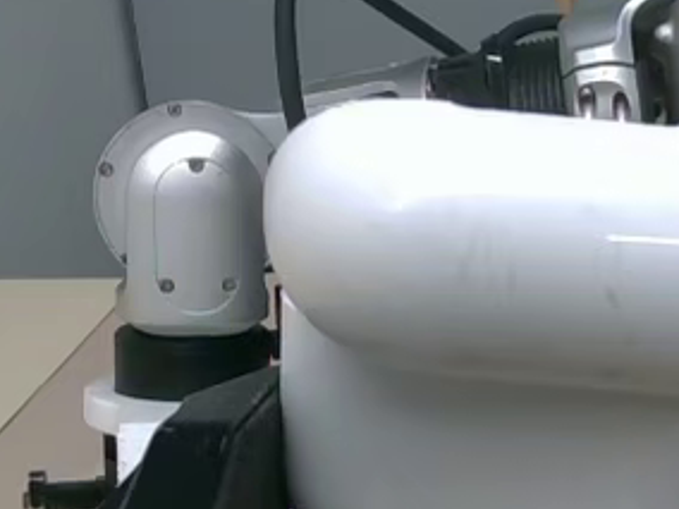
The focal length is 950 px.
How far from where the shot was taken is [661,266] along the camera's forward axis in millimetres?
69

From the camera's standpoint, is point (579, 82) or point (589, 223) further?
point (579, 82)

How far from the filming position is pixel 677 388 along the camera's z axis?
0.242 feet

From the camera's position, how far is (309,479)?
0.090m

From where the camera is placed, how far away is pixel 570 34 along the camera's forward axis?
0.972 feet

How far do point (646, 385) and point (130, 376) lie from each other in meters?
0.272

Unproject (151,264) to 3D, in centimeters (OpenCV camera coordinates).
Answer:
(-5.9, 0.4, 31.1)

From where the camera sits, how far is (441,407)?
8.3cm

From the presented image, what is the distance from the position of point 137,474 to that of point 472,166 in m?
0.036

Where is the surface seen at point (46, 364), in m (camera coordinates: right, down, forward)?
(-0.175, 0.067, 0.584)

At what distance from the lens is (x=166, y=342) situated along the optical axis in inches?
12.59

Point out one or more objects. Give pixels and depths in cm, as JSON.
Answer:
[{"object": "case", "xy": [584, 347], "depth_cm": 7.2}]

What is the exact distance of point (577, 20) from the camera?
0.301 meters

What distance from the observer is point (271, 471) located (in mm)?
88

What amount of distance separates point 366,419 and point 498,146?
2.8 cm

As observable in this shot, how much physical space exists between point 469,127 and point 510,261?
0.46 inches

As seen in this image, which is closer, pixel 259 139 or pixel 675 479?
pixel 675 479

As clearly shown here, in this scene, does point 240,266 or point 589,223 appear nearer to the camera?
point 589,223
